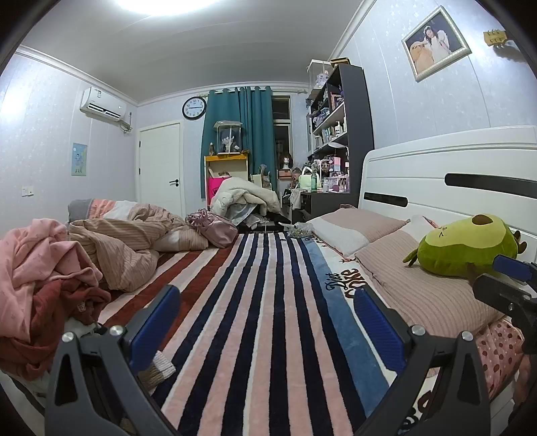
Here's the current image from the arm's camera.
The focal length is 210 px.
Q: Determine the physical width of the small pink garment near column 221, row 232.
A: about 150 millimetres
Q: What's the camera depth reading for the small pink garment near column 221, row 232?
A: about 1149 millimetres
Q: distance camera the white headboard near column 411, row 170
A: about 920 millimetres
